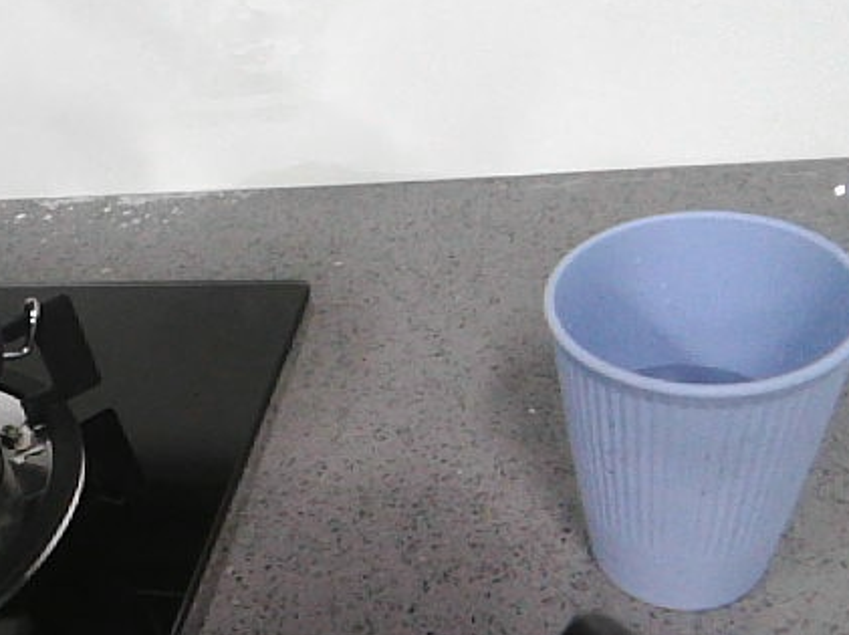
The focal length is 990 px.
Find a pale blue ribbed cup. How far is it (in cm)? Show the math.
Position in the image: (708, 329)
Opposite edges: (601, 562), (748, 215)
Size in pixels = √((748 - 601)² + (562 - 215)²) = 377 px
True size ≈ 11.7 cm
Distance = focal length · true size / size in pixels = 990 · 11.7 / 377 = 30.7 cm
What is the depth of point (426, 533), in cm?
36.8
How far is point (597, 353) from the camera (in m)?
0.32
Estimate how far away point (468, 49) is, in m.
0.50
